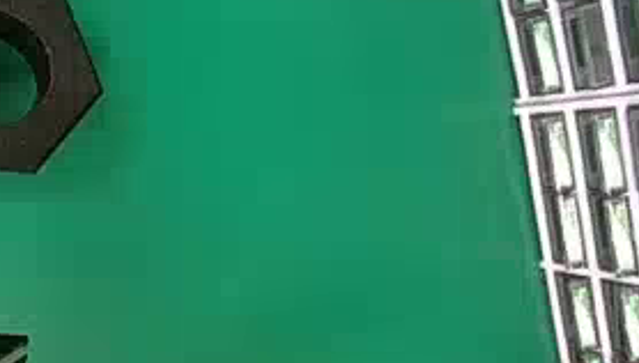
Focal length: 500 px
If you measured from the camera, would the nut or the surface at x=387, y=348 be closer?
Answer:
the nut
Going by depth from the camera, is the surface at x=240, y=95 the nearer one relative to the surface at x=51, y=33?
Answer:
no
